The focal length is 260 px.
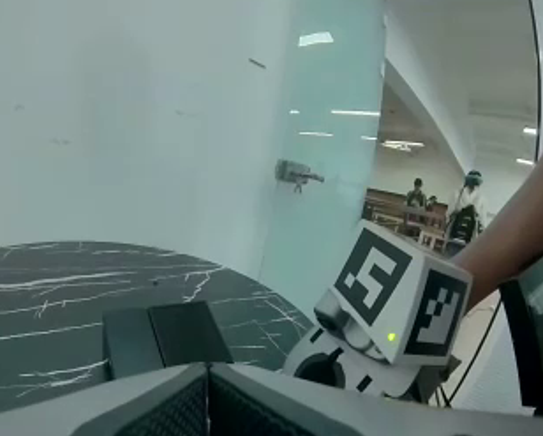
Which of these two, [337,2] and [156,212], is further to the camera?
[337,2]

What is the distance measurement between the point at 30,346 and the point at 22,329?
0.152 ft

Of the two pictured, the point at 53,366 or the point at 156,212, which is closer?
the point at 53,366

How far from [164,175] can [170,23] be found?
1.642ft

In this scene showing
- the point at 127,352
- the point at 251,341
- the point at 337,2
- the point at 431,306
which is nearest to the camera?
the point at 431,306

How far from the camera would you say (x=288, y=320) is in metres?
0.498

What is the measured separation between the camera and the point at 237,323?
1.449 feet

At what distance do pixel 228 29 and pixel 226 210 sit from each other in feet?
2.223

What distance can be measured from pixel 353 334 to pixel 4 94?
0.862m

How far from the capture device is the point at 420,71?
2.511 m

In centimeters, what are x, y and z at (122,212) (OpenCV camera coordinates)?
(-44.9, -2.2, 72.5)

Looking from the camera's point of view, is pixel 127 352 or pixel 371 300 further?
pixel 127 352

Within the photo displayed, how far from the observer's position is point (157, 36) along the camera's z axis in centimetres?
69.5

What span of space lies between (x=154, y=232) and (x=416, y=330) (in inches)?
32.12

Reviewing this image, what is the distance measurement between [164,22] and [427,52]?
2944 millimetres

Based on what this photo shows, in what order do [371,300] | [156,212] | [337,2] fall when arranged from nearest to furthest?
1. [371,300]
2. [156,212]
3. [337,2]

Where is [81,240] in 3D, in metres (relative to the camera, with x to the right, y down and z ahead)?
(-0.537, 0.060, 0.633)

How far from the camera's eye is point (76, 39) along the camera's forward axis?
0.533 meters

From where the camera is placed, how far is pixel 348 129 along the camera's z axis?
1466 mm

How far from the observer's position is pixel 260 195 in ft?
3.655

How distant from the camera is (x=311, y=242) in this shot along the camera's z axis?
1420 mm

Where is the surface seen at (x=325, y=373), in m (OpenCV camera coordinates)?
(0.050, 0.129, 0.209)

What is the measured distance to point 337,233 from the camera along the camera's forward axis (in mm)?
1590
